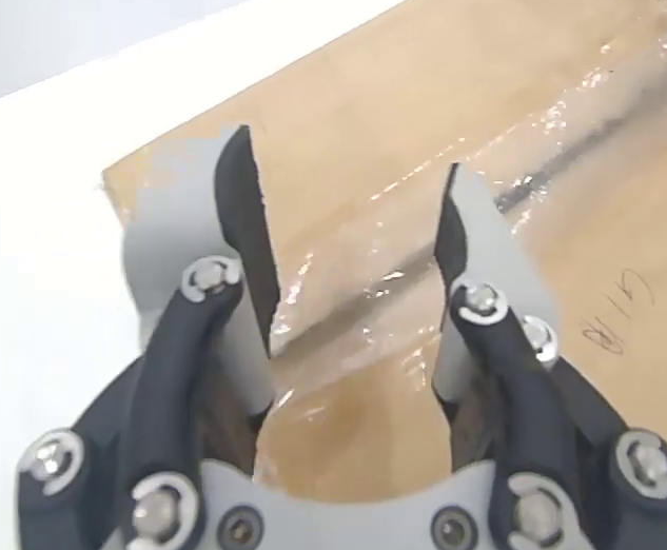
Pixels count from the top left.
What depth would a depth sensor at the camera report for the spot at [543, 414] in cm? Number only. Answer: 7.3
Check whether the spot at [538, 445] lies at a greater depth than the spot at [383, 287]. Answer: No.
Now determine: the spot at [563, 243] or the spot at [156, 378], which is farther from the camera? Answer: spot at [563, 243]
